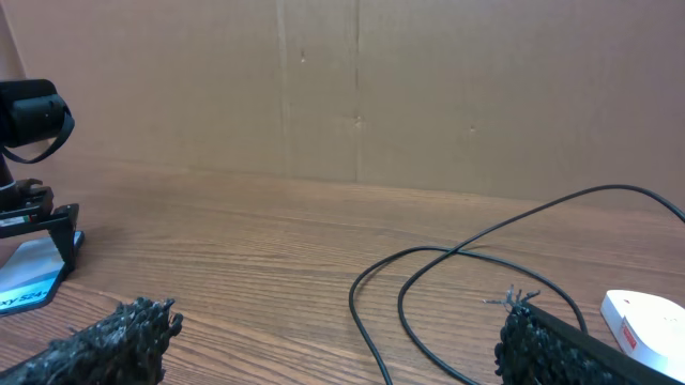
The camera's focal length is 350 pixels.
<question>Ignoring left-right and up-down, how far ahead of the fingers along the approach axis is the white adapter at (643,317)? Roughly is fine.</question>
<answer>0.16 meters</answer>
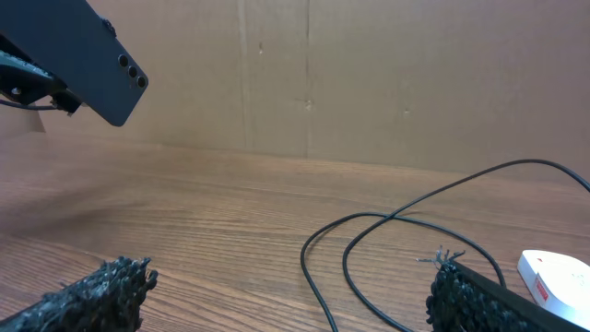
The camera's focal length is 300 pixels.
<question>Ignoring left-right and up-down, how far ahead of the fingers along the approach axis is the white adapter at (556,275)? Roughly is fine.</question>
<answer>0.16 meters</answer>
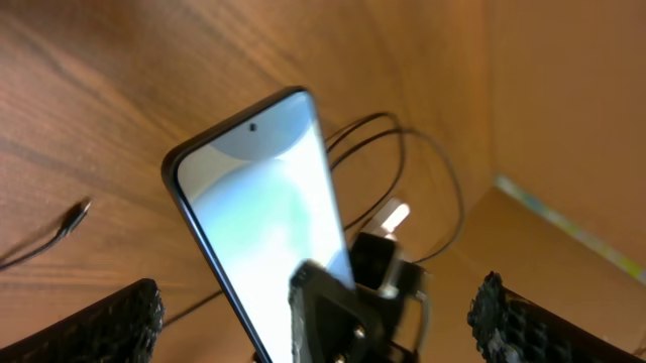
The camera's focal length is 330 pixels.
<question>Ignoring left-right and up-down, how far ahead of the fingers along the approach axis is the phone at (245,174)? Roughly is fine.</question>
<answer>0.05 meters</answer>
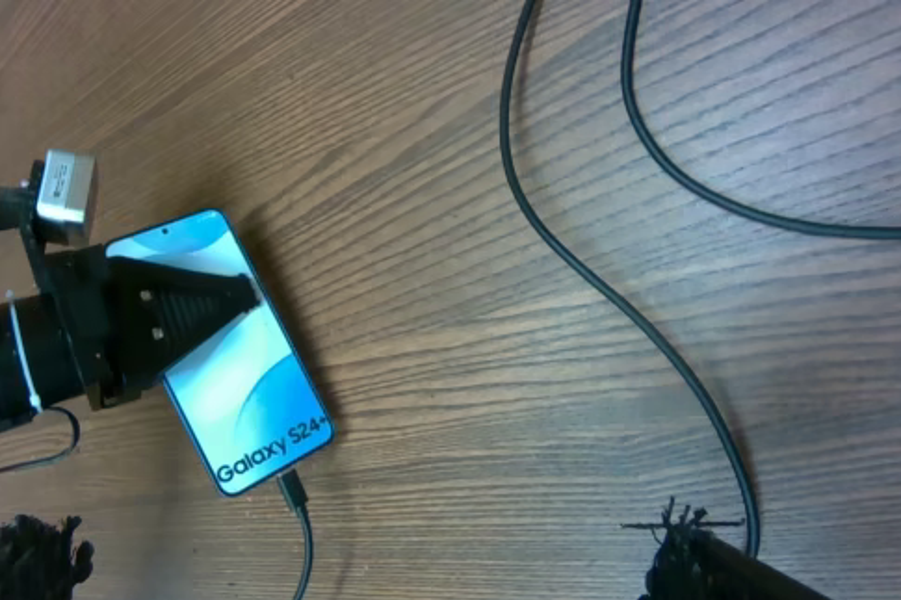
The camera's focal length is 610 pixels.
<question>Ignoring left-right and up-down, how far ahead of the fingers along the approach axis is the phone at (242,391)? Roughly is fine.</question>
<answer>0.23 meters</answer>
